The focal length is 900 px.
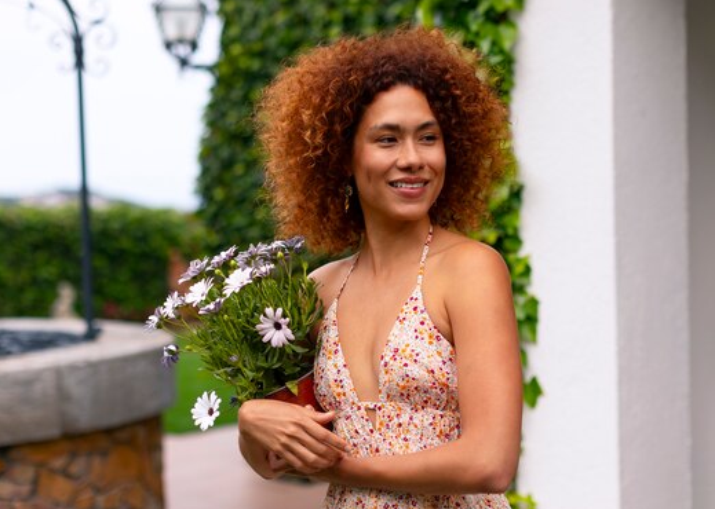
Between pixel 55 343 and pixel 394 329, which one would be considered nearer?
pixel 394 329

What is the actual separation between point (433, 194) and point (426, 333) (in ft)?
0.85

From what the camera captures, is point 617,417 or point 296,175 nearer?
point 296,175

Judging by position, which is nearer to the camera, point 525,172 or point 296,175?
point 296,175

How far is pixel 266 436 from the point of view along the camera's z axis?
1.58 m

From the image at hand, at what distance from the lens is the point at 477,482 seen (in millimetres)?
1480

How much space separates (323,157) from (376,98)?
20cm

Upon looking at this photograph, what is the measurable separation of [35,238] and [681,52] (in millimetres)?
11054

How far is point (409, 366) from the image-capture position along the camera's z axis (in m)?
1.60

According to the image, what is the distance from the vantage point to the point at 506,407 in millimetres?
1504

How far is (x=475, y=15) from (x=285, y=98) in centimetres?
139

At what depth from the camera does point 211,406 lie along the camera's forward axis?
5.28 feet

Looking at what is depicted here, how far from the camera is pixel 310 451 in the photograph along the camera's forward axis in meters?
1.54

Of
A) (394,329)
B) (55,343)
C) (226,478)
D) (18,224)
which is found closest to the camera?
(394,329)

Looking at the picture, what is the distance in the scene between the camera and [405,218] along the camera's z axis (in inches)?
64.7

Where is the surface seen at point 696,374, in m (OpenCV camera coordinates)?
(1.24, 0.44, 3.24)

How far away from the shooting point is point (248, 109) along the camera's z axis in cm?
545

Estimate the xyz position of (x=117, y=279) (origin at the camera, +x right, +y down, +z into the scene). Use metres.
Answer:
(-3.60, 0.38, 13.61)

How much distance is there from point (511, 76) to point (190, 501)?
3.87 metres

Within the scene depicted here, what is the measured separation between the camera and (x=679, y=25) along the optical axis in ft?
9.63

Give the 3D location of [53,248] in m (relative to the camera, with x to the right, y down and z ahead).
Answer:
(-4.27, -0.09, 12.73)

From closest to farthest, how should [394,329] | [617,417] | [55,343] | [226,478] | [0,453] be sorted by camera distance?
1. [394,329]
2. [617,417]
3. [0,453]
4. [55,343]
5. [226,478]

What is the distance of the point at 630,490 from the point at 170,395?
8.04ft
